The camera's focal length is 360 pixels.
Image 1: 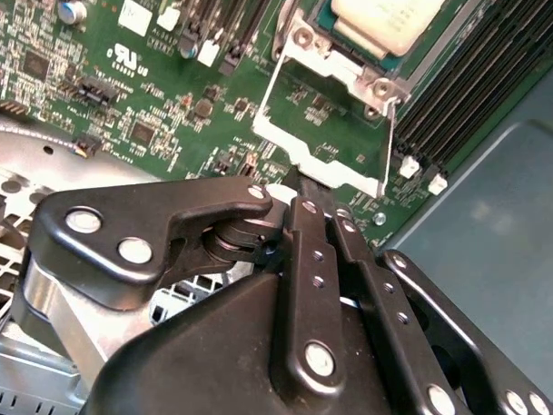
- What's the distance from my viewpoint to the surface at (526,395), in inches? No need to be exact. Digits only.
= 3
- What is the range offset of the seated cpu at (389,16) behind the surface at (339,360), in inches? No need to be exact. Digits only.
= 4
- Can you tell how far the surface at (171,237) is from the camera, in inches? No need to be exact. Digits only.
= 3
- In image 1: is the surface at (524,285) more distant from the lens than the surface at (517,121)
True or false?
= false
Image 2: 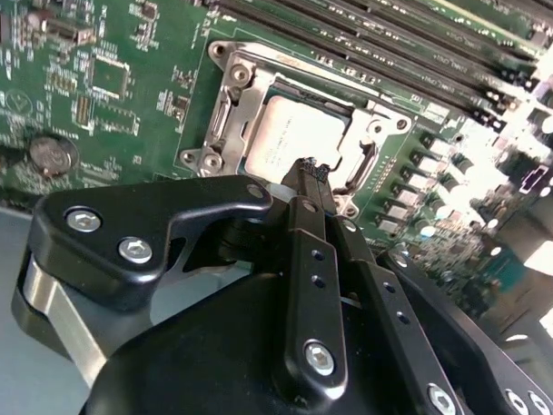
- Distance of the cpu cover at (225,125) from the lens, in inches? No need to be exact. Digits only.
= 7
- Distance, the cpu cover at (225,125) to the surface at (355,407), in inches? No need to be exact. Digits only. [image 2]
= 5
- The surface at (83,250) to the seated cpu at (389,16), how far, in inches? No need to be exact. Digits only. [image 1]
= 6
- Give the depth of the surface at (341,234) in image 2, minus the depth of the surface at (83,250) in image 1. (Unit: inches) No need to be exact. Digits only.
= 2
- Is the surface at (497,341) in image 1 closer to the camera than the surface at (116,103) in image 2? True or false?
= true
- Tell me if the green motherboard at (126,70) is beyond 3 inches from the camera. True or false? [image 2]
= true
